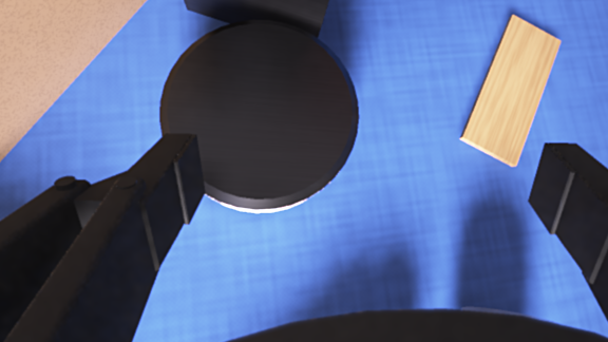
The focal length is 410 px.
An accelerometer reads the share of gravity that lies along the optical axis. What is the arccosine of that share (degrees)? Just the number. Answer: 9
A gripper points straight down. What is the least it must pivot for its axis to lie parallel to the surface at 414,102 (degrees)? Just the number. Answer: 90
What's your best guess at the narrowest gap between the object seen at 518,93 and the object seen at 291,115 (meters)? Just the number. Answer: 0.063
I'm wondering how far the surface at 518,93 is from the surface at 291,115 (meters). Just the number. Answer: 0.135
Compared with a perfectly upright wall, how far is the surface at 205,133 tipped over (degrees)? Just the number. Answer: 90
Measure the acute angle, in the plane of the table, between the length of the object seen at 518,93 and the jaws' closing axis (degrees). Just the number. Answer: 65
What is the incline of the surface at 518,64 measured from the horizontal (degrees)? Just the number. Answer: 0
